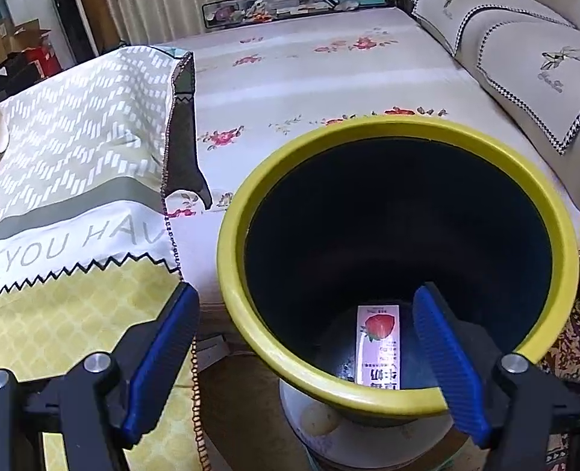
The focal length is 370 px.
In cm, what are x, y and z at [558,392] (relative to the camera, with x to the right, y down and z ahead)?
(6.1, 3.9, 6.3)

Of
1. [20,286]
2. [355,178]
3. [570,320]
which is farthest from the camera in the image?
[570,320]

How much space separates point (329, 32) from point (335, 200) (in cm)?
176.3

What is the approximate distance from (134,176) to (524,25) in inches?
50.68

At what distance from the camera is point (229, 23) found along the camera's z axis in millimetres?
2126

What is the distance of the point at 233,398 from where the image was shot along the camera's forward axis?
2.654 ft

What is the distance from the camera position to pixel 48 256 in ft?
0.61

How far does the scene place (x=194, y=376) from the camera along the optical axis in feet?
0.48

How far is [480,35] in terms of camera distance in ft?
3.44

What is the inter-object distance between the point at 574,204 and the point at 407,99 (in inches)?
27.04

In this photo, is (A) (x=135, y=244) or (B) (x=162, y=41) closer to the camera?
(A) (x=135, y=244)

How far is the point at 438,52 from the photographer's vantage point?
55.95 inches

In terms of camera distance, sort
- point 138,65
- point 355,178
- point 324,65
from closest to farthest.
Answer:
point 355,178
point 138,65
point 324,65

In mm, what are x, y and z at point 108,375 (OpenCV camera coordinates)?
(-40, 32, 72)

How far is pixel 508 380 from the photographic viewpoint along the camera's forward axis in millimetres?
67

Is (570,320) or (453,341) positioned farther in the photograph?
(570,320)

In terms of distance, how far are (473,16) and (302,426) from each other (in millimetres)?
1425

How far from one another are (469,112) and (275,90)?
737 mm

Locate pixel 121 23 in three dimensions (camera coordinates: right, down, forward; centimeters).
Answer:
(-132.0, -158.2, 229.3)

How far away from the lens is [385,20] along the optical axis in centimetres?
178.2

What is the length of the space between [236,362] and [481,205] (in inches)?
29.02

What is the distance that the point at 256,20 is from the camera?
2.08 metres

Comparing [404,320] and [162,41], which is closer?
[404,320]
